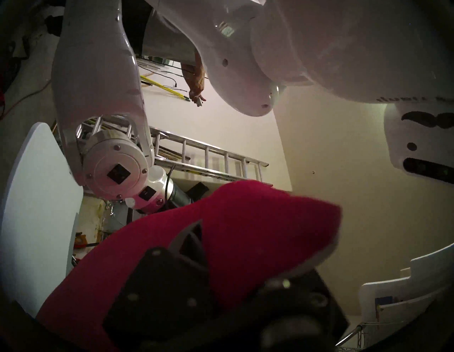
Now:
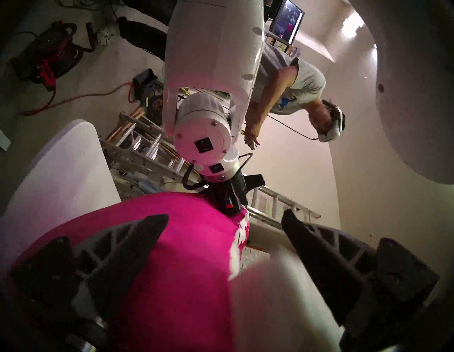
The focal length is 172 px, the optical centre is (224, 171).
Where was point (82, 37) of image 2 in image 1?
[19, 48]
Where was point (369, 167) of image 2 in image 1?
[306, 113]
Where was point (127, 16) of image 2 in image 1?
[53, 14]
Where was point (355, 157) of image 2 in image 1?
[293, 106]
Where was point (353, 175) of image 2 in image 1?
[292, 123]
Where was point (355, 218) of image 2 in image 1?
[299, 160]
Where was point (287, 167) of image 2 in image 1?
[232, 126]
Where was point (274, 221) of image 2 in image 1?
[228, 176]
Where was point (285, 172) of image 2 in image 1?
[232, 131]
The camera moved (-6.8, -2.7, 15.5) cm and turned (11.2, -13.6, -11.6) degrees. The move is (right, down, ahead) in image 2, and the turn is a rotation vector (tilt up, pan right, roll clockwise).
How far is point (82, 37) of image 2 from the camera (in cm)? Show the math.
In image 1: (19, 48)
Lens distortion: too large to triangulate
Estimated depth: about 73.4 cm
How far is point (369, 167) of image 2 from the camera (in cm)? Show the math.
In image 1: (306, 113)
Lens distortion: too large to triangulate
Estimated depth: about 228.1 cm
